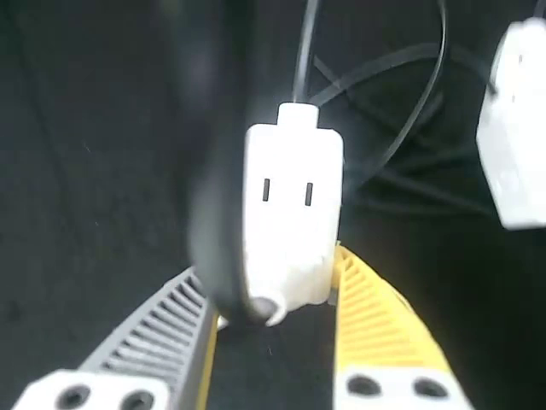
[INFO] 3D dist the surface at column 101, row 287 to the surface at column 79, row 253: 0.03 metres
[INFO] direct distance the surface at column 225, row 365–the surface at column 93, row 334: 0.08 metres
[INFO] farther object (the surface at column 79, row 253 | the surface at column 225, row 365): the surface at column 79, row 253
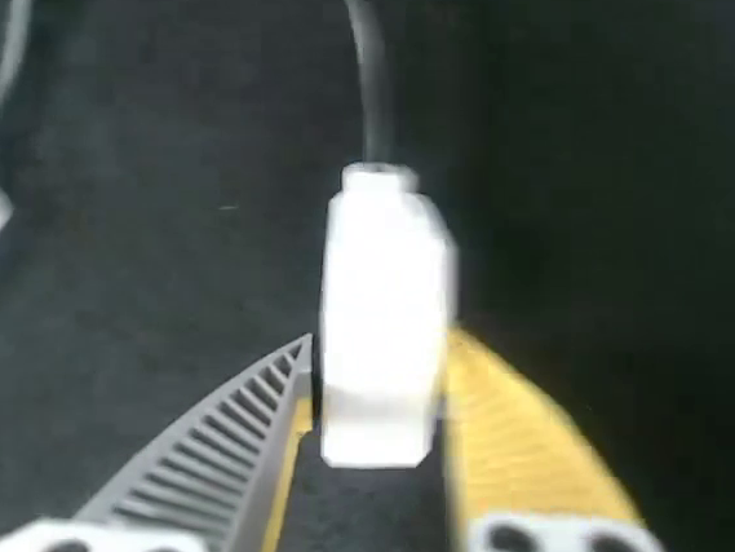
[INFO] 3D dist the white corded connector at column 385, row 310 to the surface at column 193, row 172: 0.06 metres
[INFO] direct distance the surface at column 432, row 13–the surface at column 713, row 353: 0.10 metres
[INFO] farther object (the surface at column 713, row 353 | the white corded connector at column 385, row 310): the surface at column 713, row 353
